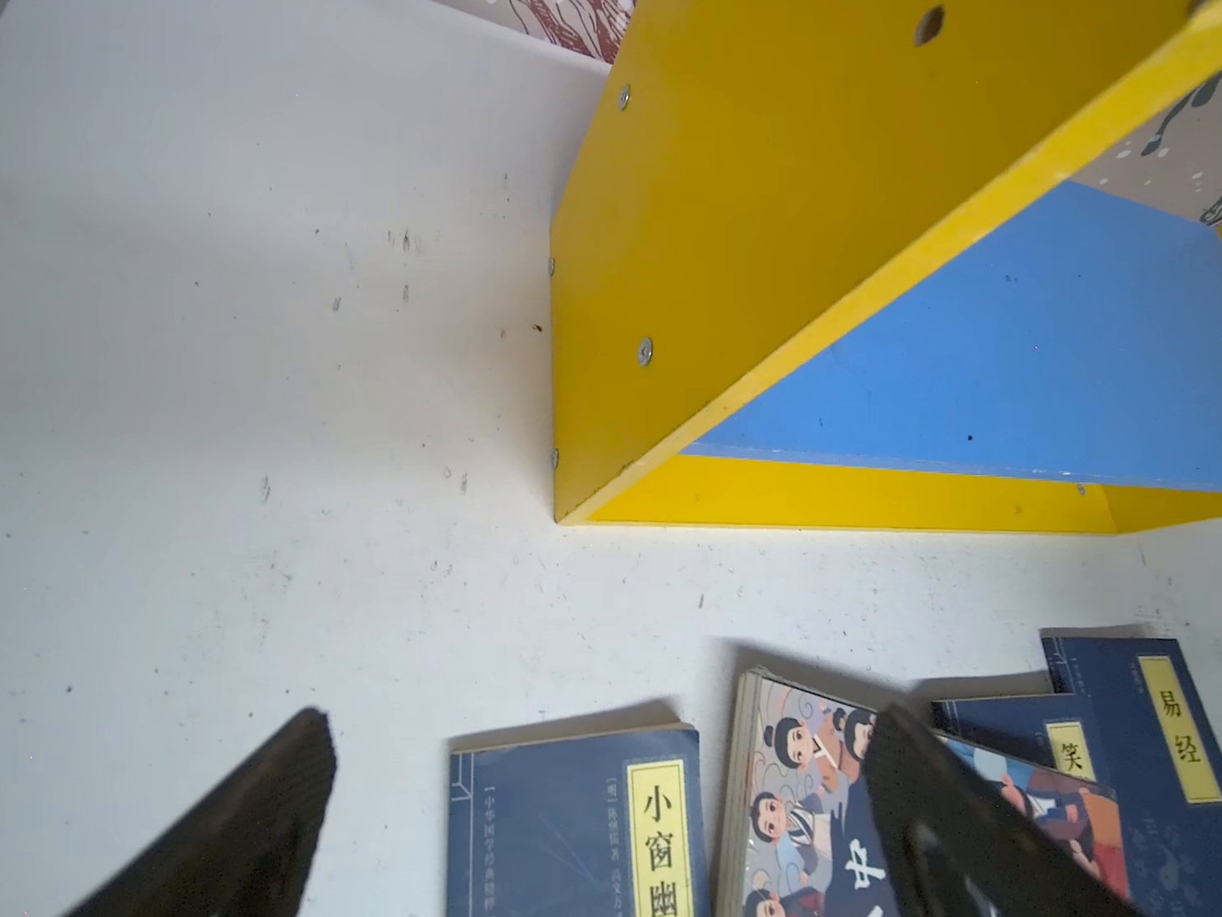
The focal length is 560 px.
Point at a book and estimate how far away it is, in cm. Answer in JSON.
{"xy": [576, 834], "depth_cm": 26.7}
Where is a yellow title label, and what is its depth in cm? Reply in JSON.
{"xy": [1067, 738], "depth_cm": 38.0}
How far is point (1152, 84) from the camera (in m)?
0.076
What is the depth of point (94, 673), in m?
0.238
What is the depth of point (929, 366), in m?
0.269
